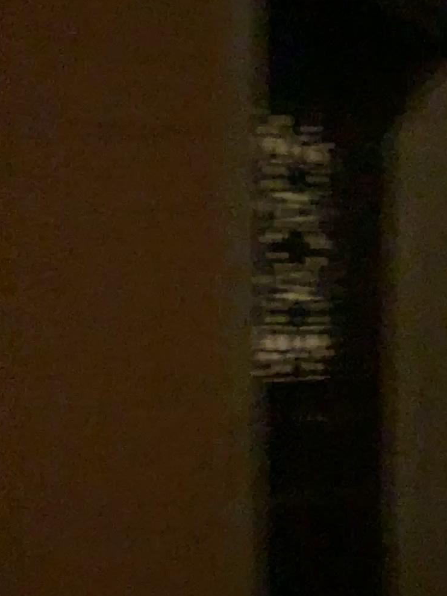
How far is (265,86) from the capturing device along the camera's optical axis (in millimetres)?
2075

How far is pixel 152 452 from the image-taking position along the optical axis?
1.69 meters

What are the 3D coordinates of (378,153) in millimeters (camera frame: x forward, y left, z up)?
(2819, -440, 407)

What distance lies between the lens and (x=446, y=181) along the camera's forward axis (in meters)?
2.91

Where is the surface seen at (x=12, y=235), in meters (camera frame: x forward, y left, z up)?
(1.44, 0.32, 0.09)

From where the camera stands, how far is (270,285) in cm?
205

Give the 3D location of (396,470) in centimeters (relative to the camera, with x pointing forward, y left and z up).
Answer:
(288, -52, -51)

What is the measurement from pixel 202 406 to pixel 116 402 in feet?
0.77

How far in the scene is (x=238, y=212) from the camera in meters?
1.92

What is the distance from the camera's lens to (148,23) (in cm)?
171

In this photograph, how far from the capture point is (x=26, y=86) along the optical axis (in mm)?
1476

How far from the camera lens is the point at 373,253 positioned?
2.80m

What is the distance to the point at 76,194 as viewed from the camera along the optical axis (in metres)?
1.56
